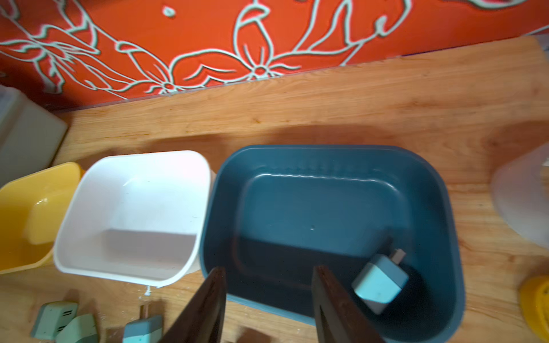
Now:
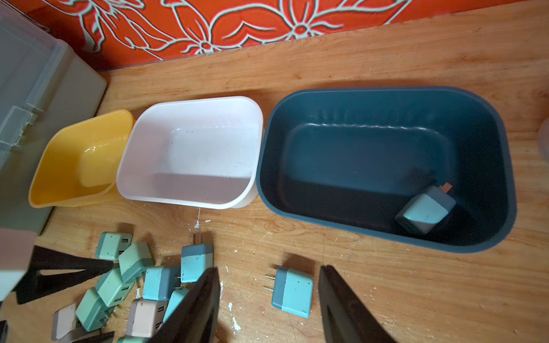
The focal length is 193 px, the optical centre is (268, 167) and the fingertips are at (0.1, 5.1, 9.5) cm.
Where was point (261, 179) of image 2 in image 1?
[205, 247]
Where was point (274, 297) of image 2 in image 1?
out of view
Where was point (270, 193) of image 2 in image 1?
[219, 259]
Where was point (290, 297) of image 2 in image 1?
out of view
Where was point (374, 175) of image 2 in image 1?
[330, 233]
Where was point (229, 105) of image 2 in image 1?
[178, 158]
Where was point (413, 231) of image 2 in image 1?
[366, 310]
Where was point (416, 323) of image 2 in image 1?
out of view
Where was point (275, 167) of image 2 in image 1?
[229, 223]
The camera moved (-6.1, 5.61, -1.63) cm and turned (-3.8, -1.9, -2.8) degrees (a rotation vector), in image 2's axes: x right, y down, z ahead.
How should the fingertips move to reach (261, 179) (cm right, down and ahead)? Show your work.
Match in image 1: (205, 247)
Lens distortion: small
With the camera's turn undone = (205, 247) rotated by (3.8, 1.9, 2.8) degrees = (210, 229)
Shift in x = 210 − 261 = -51 px
Pixels from centre = 210 − 268 = -58 px
Depth = (focal length × move right − pixels from centre × move ahead) ÷ shift = (193 × (-6.1) − (-58) × (-1.63)) ÷ (-51) = (-1177.3 − 94.54) ÷ (-51) = -1271.84 ÷ (-51) = 24.9 cm
Right of the camera = (x − centre x) × depth ÷ focal length = (261 − 268) × 24.9 ÷ 193 = -0.9 cm
Down from the camera = (y − centre y) × depth ÷ focal length = (179 − 167) × 24.9 ÷ 193 = 1.5 cm
Offset = (right, down, depth) − fingertips = (-0.9, 1.5, 24.9) − (0.1, 5.1, 9.5) = (-1.0, -3.6, 15.4) cm
Between the fingers? no
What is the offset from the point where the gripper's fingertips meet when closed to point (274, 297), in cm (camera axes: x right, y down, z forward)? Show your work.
Match in image 1: out of view, so can't triangulate
Depth ≈ 23.3 cm
Right of the camera ≈ 0.7 cm
Down from the camera ≈ 14.7 cm
Offset = (right, down, depth) − fingertips = (0.7, 14.7, 23.3) − (0.1, 5.1, 9.5) = (0.6, 9.6, 13.8) cm
Between the fingers? no
